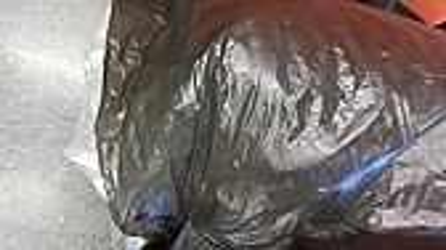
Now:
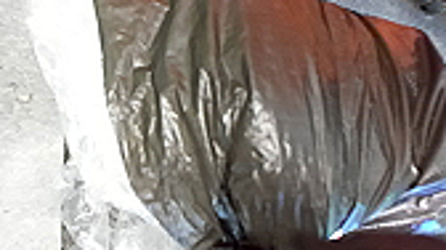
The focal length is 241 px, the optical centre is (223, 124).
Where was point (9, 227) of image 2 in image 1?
out of view
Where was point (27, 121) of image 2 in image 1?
out of view
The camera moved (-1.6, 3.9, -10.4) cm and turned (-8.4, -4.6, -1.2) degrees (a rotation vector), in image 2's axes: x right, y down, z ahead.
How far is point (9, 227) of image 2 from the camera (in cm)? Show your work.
Same point in image 1: out of view, so can't triangulate
Estimated depth ≈ 32.0 cm
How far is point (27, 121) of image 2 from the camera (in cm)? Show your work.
Same point in image 1: out of view, so can't triangulate
Estimated depth ≈ 32.1 cm
